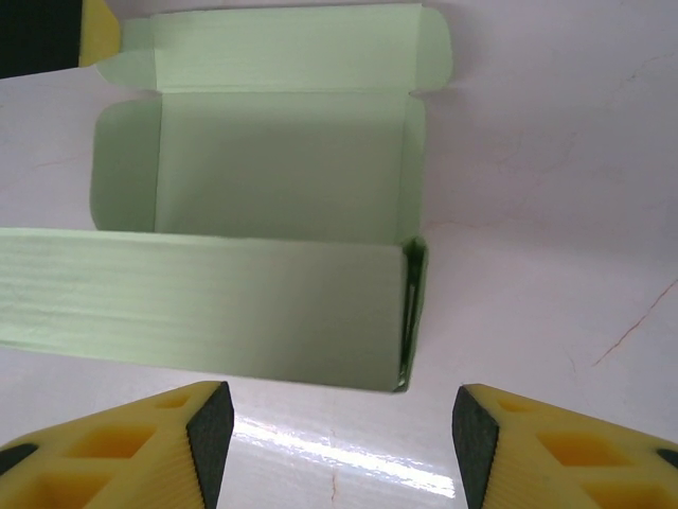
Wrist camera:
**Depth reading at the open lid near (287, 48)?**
~22.5 centimetres.

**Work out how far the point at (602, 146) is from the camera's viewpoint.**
~20.0 centimetres.

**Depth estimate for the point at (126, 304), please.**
~12.1 centimetres.

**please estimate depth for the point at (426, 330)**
~21.2 centimetres.

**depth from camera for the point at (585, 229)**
~20.0 centimetres.

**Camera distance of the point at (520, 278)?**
~20.5 centimetres.

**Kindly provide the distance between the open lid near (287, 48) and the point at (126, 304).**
~16.8 centimetres.

